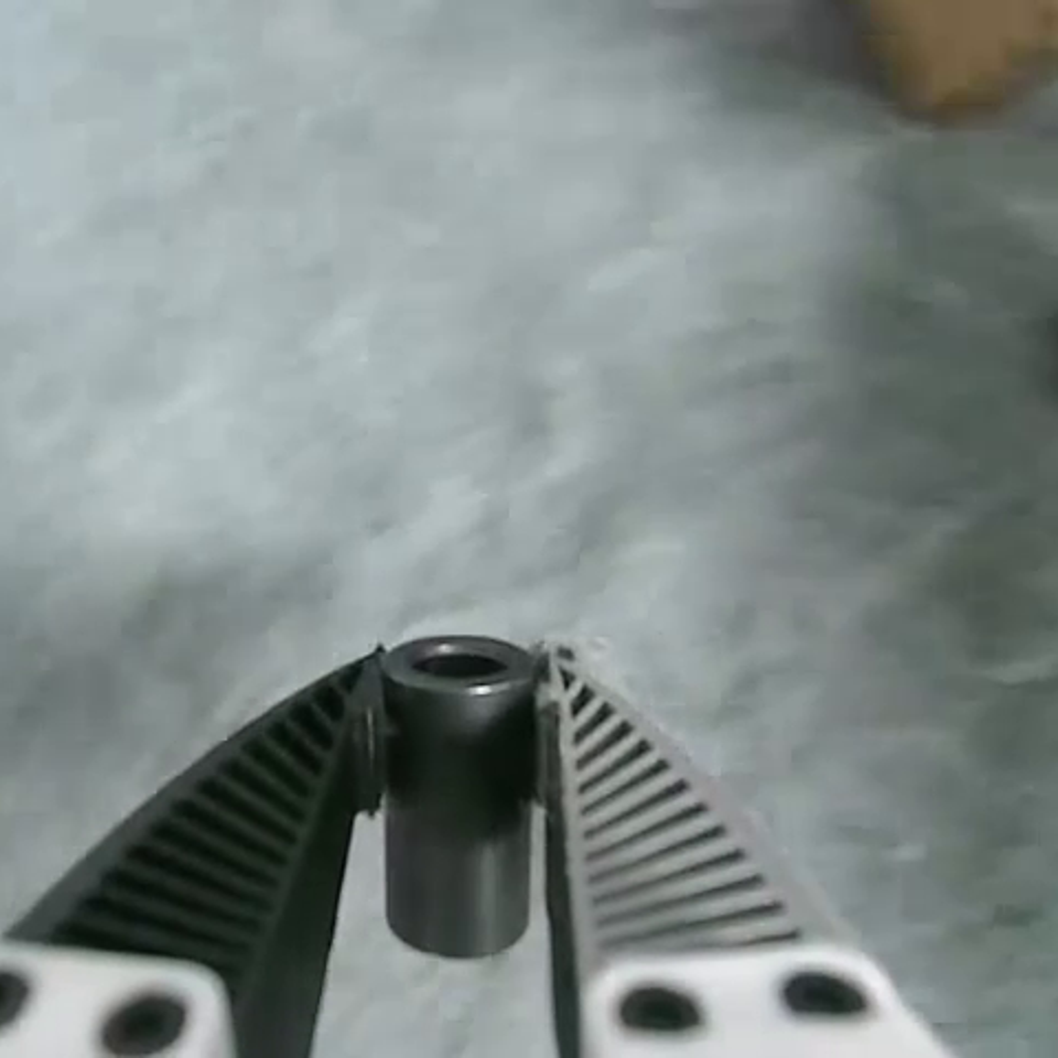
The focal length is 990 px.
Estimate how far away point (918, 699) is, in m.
0.204
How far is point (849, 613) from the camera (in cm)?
20.5
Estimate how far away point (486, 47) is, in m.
0.207
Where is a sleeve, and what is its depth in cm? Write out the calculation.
Position in the image: (457, 821)
Opposite edges: (461, 638), (461, 957)
Size in the image = 957 - 638 = 319 px
Physical size ≈ 4.2 cm
Distance = focal length × physical size / size in the image = 990 × 4.2 / 319 = 13.0 cm
